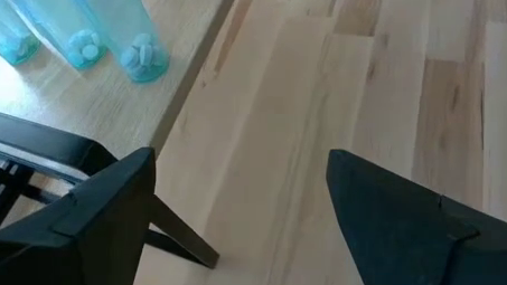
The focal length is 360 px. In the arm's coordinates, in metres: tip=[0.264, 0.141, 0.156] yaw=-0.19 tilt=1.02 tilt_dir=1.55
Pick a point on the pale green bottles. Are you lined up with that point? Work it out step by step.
Pale green bottles: pixel (85, 0)
Spot straight below the gripper: (299, 281)
Gap right in the image ≈ -0.052 m
Gap up in the image ≈ 0.060 m
Image right, in the arm's axes = (cos(yaw), sin(yaw)) = (cos(-0.19), sin(-0.19)) = (0.982, -0.189)
Image up, in the arm's axes = (-sin(yaw), cos(yaw)) = (0.189, 0.982)
Move = gap right × image right + gap up × image up = -0.052 × (0.982, -0.189) + 0.060 × (0.189, 0.982) = (-0.040, 0.069) m
Goal = tip + move = (0.264, 0.141) + (-0.040, 0.069) = (0.224, 0.210) m
Length of the move = √((-0.040)² + 0.069²) = 0.080 m
Lined up (within 0.02 m)? 0.080 ≥ 0.02, so no
